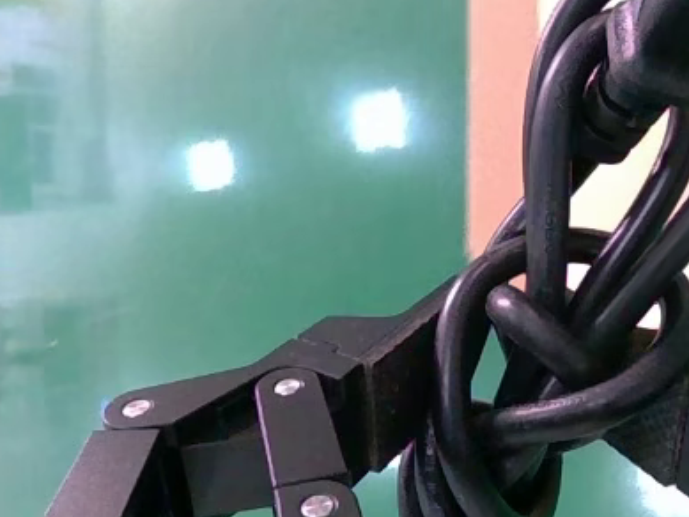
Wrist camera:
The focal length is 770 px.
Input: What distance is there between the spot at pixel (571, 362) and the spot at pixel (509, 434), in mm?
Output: 16 mm
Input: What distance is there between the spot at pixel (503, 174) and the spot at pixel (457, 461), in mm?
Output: 392 mm
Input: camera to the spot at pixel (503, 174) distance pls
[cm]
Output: 50.2 cm
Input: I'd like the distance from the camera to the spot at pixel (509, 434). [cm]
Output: 12.8 cm
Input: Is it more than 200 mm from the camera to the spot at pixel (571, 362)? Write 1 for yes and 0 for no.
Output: 0
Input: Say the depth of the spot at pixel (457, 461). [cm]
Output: 13.1 cm
